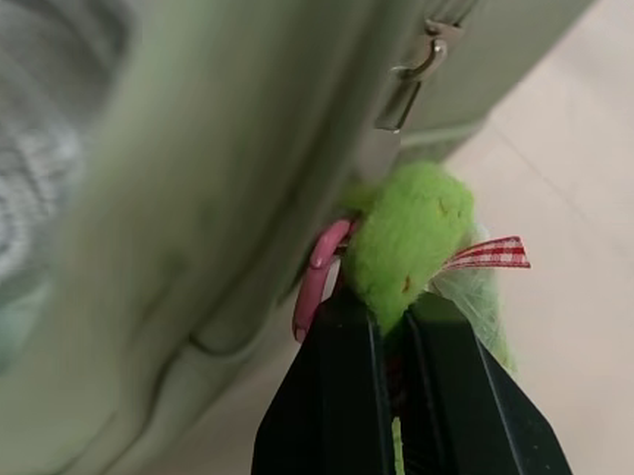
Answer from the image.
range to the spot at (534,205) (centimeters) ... 26
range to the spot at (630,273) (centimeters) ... 26
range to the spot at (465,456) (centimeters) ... 6
